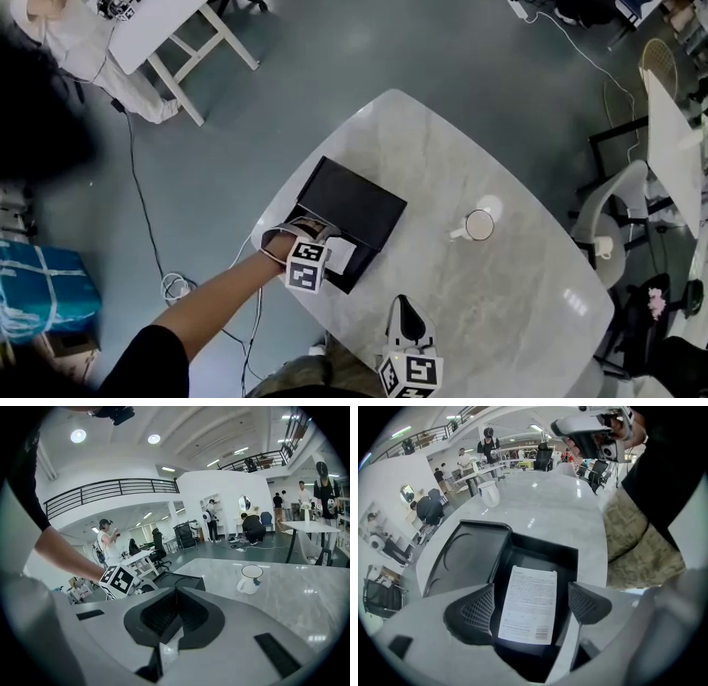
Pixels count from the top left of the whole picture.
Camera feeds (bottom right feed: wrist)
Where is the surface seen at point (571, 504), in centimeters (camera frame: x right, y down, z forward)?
(17.2, -17.7, 33.2)

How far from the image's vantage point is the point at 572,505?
1.080ft

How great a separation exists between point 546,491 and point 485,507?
32.0cm

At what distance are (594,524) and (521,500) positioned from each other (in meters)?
0.32

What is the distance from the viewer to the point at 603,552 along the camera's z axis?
0.669ft

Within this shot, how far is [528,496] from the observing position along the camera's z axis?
36.4cm

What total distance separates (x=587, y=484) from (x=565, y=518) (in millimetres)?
582

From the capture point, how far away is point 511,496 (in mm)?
371

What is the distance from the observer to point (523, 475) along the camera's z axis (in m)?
0.61

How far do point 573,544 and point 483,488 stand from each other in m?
0.35

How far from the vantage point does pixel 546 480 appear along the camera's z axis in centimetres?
51.8

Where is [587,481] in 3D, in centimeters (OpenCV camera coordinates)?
(130.1, -149.5, 146.3)

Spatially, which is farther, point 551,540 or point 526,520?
point 526,520

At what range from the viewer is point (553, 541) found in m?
0.23

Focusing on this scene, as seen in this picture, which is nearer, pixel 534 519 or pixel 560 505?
pixel 534 519

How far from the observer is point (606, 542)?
0.733 feet

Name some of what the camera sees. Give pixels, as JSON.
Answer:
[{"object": "bandage box", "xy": [528, 604]}, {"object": "open box", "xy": [543, 551]}]

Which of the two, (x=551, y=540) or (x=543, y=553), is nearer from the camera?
(x=543, y=553)
